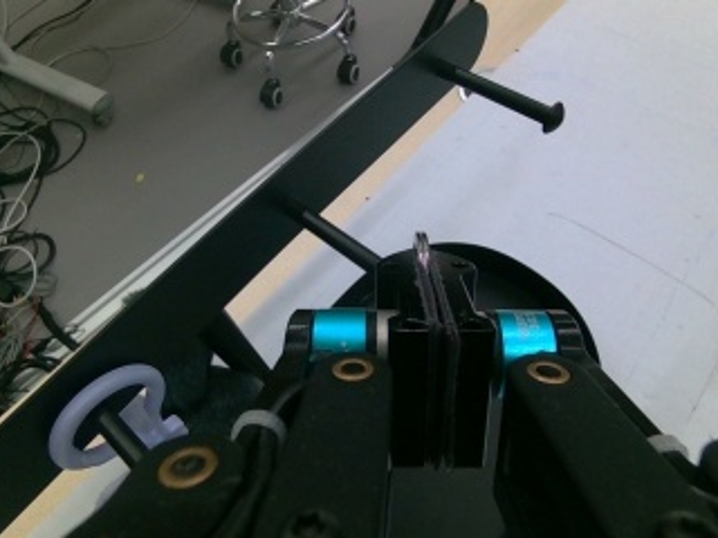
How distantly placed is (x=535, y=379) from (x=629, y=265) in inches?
11.36

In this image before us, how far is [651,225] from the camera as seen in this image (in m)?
0.326

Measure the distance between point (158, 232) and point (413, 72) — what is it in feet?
3.747

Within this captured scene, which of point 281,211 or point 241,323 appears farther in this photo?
point 241,323

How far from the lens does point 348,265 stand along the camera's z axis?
12.99 inches

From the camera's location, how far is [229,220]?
11.7 centimetres

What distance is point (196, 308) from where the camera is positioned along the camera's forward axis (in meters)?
0.122

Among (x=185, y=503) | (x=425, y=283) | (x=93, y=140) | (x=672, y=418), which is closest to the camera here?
(x=185, y=503)

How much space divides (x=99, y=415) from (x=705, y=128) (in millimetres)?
435

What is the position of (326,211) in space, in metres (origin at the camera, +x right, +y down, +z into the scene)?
(-0.023, -0.042, 0.354)

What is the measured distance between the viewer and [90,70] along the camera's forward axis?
146.2 cm

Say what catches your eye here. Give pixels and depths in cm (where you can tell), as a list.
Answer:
- thin clear ring [68,429]
- pale translucent ring [113,415]
- black crossbar [270,202]: 12.4 cm

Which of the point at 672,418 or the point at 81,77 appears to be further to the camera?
the point at 81,77

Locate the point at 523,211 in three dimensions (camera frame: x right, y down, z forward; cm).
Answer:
(11.7, -4.1, 34.0)

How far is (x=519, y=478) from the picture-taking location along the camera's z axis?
0.222 feet

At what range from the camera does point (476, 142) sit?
37.3 centimetres

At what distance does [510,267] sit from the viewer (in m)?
0.291

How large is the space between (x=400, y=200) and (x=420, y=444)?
282mm
